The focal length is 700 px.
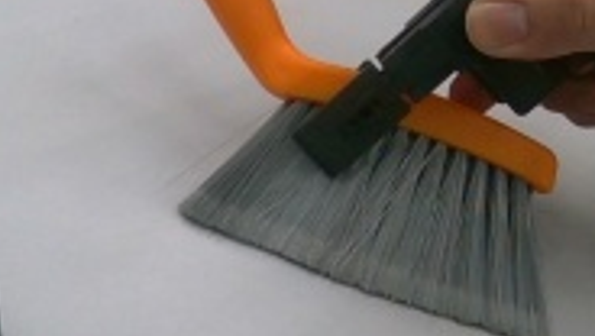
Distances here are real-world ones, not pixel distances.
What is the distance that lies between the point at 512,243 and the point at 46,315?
6.81 inches

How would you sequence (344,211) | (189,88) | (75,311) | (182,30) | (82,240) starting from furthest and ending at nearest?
(182,30) → (189,88) → (344,211) → (82,240) → (75,311)

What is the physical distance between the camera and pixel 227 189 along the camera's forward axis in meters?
0.28

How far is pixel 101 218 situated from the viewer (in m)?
0.26

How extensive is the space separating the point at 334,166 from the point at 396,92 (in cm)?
3.6

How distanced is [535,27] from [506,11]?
0.033ft

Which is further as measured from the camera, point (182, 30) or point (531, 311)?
point (182, 30)

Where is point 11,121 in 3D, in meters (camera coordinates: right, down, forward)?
(-0.124, -0.020, 0.303)

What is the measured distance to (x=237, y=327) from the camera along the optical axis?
0.757 feet

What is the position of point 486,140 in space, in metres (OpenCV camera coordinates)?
(0.071, -0.010, 0.270)

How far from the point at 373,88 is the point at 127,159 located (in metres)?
0.11

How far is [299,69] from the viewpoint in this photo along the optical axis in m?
0.27

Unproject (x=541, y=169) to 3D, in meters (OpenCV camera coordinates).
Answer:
(0.092, 0.001, 0.272)

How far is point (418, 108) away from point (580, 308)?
103 millimetres

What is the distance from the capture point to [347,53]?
0.43 metres

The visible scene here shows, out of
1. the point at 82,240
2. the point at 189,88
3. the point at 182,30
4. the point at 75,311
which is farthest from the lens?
the point at 182,30

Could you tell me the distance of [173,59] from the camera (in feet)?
1.26

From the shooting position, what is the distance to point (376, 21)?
1.614 ft

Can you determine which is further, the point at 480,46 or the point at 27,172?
the point at 27,172

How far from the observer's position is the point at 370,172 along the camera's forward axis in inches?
10.73

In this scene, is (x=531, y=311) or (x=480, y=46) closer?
(x=480, y=46)

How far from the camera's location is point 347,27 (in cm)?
47.0

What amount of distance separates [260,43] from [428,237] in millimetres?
97
